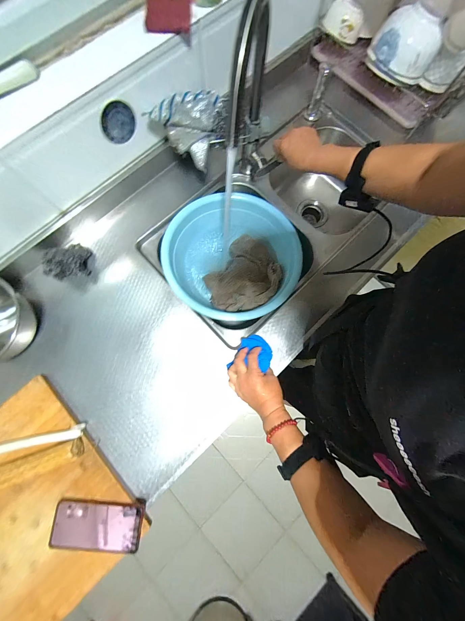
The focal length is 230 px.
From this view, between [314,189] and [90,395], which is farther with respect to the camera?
[314,189]

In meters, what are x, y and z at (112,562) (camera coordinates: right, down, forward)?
(-0.224, 0.470, 0.426)

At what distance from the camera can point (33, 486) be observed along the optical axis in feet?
1.46

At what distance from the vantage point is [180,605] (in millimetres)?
1053

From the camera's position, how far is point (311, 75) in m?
0.69

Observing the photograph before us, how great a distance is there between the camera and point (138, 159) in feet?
1.84

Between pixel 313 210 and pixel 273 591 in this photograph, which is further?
pixel 273 591

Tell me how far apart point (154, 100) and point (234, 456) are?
4.559 feet

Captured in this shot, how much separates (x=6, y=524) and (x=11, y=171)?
0.65 metres

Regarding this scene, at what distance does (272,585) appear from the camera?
1.02m

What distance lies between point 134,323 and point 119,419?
210 millimetres

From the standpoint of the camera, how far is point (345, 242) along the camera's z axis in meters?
0.58

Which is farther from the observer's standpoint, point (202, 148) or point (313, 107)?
point (313, 107)

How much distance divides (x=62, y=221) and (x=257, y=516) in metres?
1.43

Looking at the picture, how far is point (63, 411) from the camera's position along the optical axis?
48.1cm

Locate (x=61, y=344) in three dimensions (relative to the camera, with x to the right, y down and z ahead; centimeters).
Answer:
(-39.3, 7.7, 52.3)

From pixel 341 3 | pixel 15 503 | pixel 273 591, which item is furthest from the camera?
pixel 273 591

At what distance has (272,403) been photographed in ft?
1.36

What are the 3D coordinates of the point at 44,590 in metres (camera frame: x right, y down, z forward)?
(-0.339, 0.502, 0.410)

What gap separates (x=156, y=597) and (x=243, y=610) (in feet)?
1.35

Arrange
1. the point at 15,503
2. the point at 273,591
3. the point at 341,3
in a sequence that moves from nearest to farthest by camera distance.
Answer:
the point at 15,503, the point at 341,3, the point at 273,591

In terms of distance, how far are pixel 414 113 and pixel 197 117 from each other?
57.6 cm

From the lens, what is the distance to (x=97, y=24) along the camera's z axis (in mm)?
417
